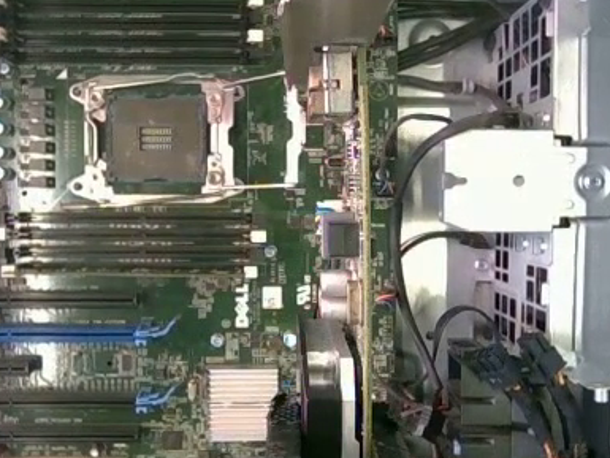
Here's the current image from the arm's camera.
Looking at the gpu at (352,308) and the point at (5,265), the one further back is the point at (5,265).
Measured from the camera, the CPU socket at (154,132) is 36.9 cm away.
The distance from the camera to the point at (254,194) is 37.3 cm.
The estimated depth of the point at (461,263) from the camera is 39.4 cm.
The distance from the camera to the point at (45,205) comes out to 37.1 cm.
Comparing how far the point at (184,344) and the point at (544,354) are from the camera, the nearer is the point at (544,354).
The camera depth at the point at (125,233) is 37.1 cm.
